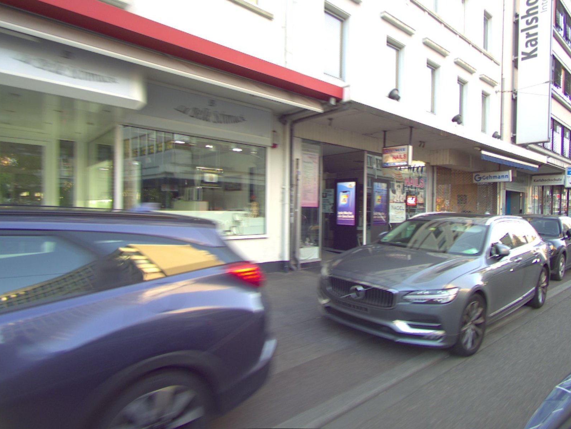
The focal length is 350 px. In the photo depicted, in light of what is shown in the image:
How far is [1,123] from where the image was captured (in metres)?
6.42

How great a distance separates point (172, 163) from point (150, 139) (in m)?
4.06

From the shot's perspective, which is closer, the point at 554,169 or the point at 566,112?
the point at 554,169

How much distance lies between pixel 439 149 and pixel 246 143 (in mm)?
7470

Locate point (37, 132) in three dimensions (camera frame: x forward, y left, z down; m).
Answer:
(6.71, 4.74, -1.51)

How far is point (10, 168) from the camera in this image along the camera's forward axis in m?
8.34

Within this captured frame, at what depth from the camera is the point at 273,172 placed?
7703 millimetres

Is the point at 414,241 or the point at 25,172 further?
the point at 25,172

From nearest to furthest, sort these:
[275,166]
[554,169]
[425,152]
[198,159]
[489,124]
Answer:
[275,166] < [198,159] < [425,152] < [489,124] < [554,169]

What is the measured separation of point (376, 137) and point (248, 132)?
4.51 m

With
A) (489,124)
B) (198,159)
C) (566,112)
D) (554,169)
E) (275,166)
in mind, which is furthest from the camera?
(566,112)

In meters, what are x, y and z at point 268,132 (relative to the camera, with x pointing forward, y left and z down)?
(7.29, 0.35, -1.63)

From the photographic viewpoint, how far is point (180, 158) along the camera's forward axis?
10.6 metres

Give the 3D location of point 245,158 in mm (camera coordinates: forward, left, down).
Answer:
(8738, 983, -1342)

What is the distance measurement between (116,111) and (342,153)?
7022 mm

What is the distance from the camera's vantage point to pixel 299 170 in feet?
26.7

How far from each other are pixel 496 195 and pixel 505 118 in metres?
3.47

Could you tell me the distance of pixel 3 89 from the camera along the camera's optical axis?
13.5 ft

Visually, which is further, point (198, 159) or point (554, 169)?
point (554, 169)

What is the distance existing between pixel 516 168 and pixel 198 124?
48.8 feet

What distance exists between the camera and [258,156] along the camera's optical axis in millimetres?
7764

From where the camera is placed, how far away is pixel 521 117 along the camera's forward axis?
55.4 feet

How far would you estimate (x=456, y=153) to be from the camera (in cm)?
1180
